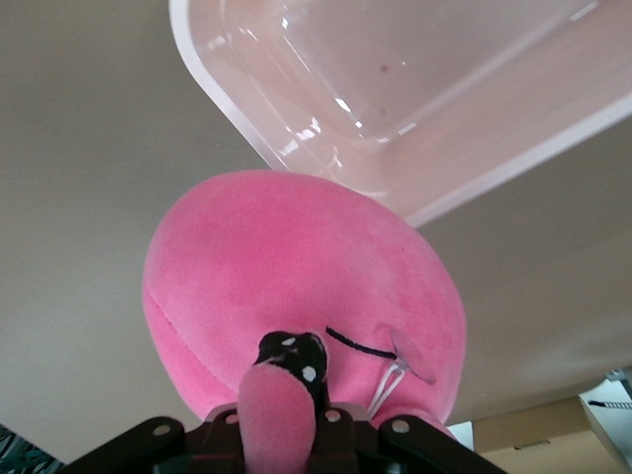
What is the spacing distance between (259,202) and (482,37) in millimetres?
296

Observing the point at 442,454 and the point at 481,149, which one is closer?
the point at 442,454

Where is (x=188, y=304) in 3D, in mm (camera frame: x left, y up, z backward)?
(53, -28, -169)

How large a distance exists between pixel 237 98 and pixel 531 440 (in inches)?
23.84

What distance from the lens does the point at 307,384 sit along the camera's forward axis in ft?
0.364

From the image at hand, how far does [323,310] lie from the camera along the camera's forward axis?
0.151 m

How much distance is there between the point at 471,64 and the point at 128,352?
0.679 metres

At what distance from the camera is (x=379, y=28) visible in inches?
14.18

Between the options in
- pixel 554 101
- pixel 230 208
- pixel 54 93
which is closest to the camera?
pixel 230 208

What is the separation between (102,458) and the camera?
3.90 inches

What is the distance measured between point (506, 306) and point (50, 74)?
0.605m

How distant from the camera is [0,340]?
747 millimetres

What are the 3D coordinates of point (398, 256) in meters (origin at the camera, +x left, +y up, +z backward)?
(-0.034, -0.008, -0.166)

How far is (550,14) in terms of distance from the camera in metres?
0.335

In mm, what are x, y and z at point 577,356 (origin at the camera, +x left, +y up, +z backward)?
(-351, -160, -531)

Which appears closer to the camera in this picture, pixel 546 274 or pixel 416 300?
pixel 416 300

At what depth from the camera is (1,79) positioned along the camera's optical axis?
460 millimetres

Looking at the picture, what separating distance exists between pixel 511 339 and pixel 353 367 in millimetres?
475

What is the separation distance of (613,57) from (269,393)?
0.339m

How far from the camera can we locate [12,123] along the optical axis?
48.9 centimetres

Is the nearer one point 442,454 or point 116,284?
point 442,454

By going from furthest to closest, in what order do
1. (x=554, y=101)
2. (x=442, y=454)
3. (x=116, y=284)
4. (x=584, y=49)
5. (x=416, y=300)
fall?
(x=116, y=284)
(x=584, y=49)
(x=554, y=101)
(x=416, y=300)
(x=442, y=454)

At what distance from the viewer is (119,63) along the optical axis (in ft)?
1.397
